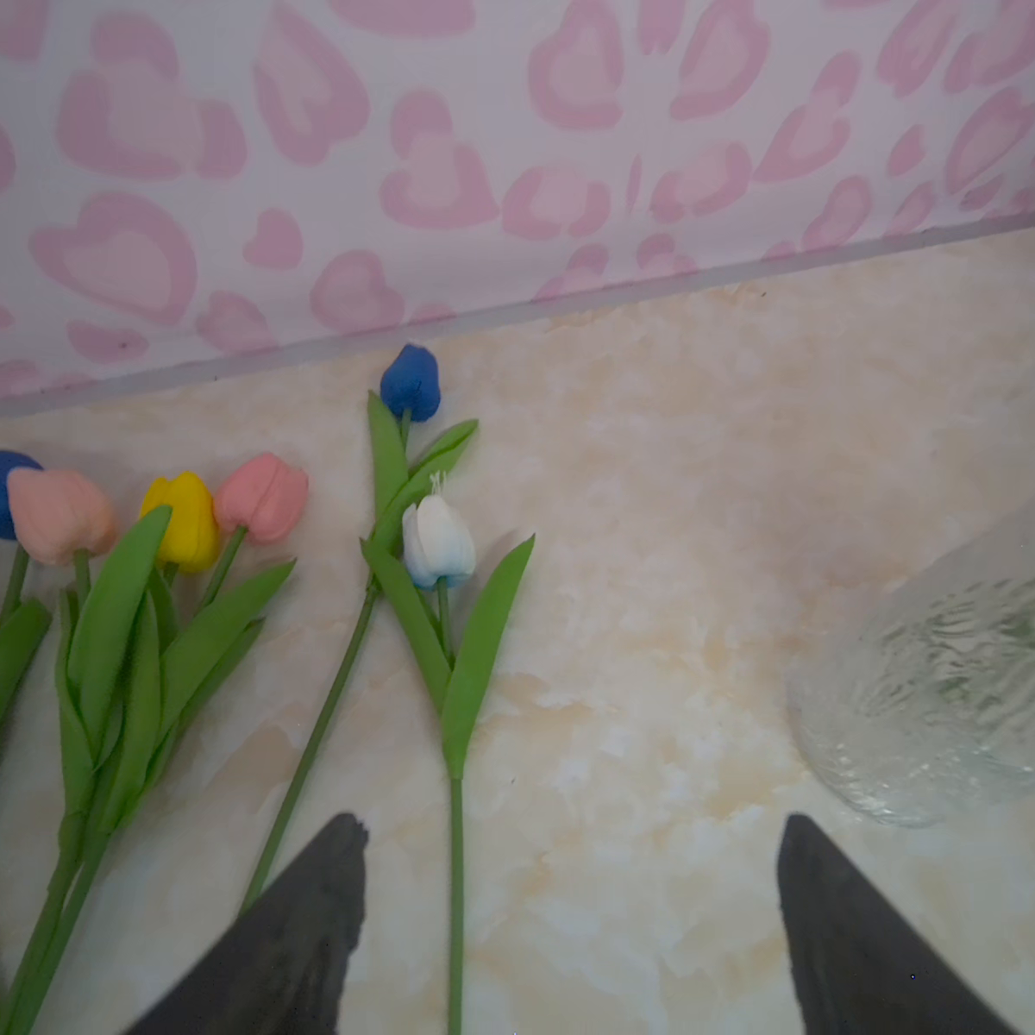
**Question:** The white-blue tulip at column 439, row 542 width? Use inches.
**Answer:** I'd estimate 1.3 inches.

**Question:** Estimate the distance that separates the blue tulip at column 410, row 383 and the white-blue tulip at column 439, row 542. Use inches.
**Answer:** 3.9 inches

